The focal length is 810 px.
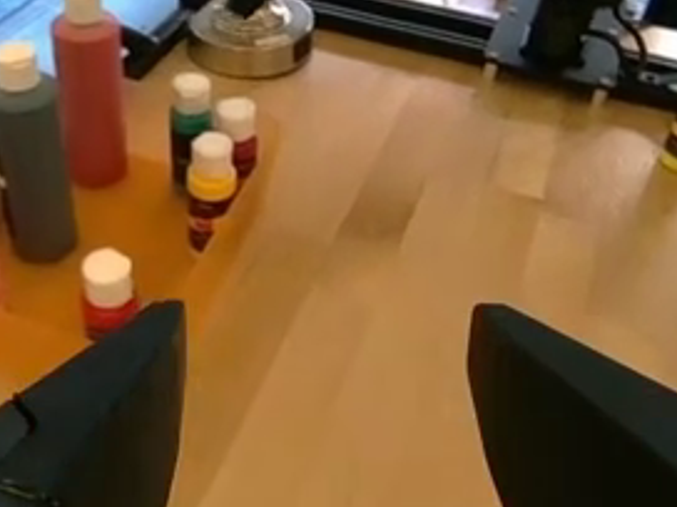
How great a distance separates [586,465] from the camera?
80mm

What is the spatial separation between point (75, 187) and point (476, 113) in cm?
37.7

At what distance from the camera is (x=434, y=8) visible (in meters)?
0.88

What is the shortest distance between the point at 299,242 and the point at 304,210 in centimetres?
3.8

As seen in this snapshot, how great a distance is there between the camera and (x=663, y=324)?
597 mm

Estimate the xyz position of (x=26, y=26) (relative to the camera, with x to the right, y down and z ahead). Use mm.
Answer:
(-977, -711, 2383)

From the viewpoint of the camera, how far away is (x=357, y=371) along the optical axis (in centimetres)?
53.4

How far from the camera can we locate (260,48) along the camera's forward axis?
2.485 feet

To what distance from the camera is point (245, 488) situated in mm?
464

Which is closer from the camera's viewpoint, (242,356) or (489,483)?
(489,483)

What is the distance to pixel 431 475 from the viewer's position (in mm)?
487

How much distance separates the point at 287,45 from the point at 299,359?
0.36m

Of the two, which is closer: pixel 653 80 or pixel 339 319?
pixel 339 319

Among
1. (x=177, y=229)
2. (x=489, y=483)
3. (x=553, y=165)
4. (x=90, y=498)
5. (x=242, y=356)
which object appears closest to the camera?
(x=90, y=498)

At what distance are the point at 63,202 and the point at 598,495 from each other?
0.52 m

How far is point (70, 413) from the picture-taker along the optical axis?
7.0cm

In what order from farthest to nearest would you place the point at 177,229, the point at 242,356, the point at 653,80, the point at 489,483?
1. the point at 653,80
2. the point at 177,229
3. the point at 242,356
4. the point at 489,483

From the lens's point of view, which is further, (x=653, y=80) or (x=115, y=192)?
(x=653, y=80)

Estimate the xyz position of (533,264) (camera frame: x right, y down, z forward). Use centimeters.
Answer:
(14.4, 0.7, 62.7)

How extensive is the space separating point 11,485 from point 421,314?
52.6 cm

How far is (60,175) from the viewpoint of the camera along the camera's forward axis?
1.748ft

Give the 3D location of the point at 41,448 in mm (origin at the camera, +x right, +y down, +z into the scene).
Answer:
(-24, 16, 64)

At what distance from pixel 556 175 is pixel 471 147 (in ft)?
0.25
